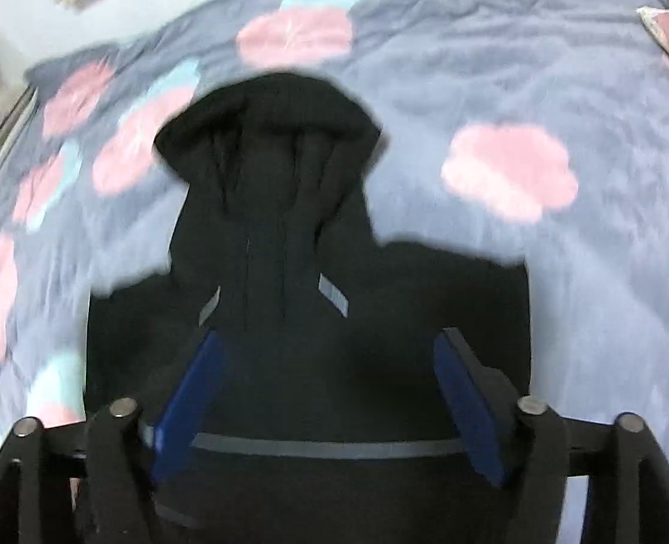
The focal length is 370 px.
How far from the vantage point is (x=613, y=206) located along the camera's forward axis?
317 millimetres

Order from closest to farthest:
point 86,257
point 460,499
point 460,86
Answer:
point 460,499
point 460,86
point 86,257

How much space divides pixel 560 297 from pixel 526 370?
0.086m

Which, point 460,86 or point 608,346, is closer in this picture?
point 608,346

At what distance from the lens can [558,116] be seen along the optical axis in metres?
0.369

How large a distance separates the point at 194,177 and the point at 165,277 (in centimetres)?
12.6

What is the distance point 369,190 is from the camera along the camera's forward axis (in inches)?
15.74

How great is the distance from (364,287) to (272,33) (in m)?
0.501

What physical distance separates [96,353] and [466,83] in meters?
0.582

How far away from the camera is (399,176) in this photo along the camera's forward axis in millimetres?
399

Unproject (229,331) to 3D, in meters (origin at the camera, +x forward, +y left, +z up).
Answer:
(0.366, 0.106, -0.062)

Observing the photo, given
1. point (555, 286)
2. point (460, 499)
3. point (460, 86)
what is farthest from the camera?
point (460, 86)

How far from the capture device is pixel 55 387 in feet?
1.322

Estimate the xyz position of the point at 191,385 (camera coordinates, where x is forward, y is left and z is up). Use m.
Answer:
(0.089, 0.037, -0.030)

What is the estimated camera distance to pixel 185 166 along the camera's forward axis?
418 mm

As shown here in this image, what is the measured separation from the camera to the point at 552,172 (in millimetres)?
349

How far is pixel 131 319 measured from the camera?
1.295 feet

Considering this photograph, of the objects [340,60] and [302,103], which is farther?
[340,60]

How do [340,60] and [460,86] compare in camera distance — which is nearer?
[460,86]

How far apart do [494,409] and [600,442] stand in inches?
1.24

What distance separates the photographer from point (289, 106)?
15.02 inches

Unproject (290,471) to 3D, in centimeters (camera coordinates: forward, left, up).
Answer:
(29.6, 3.8, -17.9)

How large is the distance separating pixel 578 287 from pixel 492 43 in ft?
1.214
